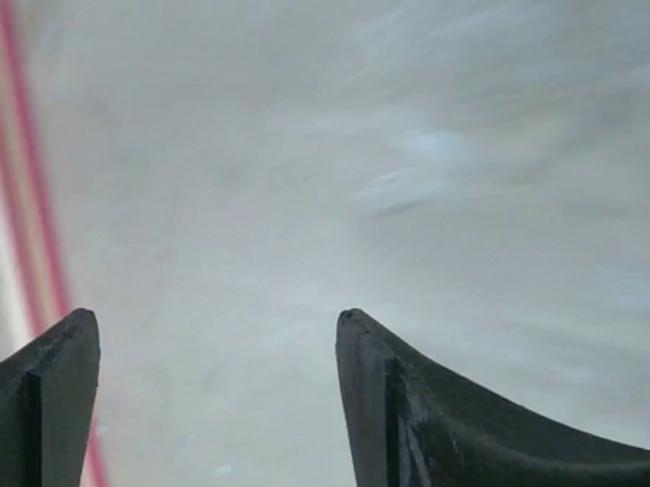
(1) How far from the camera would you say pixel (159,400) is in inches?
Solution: In camera coordinates, pixel (159,400) has a depth of 11.3 in.
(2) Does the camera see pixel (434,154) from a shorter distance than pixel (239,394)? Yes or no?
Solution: yes
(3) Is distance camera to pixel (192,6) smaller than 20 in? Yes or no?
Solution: yes
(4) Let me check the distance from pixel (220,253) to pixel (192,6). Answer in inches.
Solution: Measured in 3D, the distance from pixel (220,253) to pixel (192,6) is 3.8 in.
